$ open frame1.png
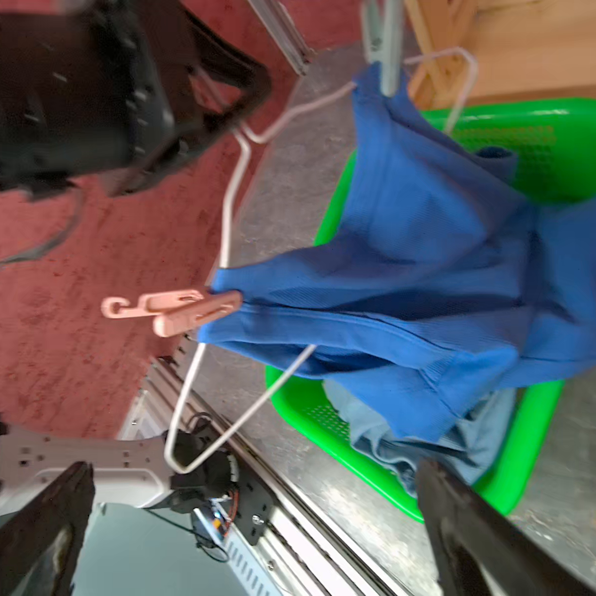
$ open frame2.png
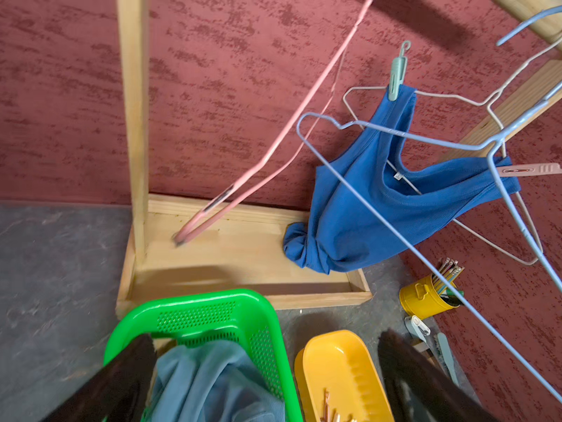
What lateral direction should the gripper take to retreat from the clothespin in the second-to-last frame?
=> right
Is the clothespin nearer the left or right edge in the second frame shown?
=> right
